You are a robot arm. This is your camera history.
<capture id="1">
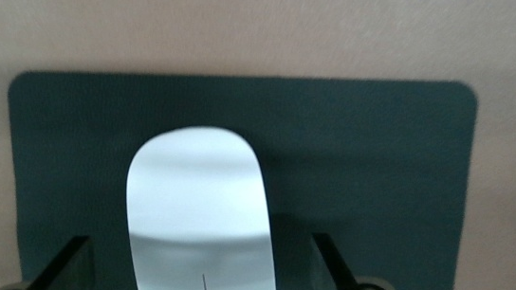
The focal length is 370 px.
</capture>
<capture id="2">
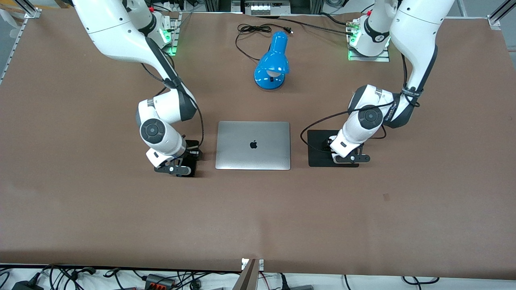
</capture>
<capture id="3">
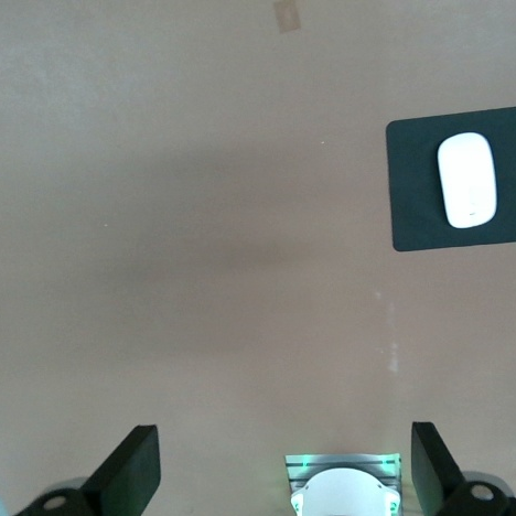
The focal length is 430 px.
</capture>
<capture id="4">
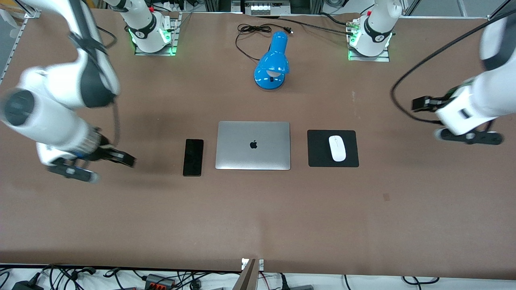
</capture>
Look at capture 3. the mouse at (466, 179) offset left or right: Right by 19 centimetres.
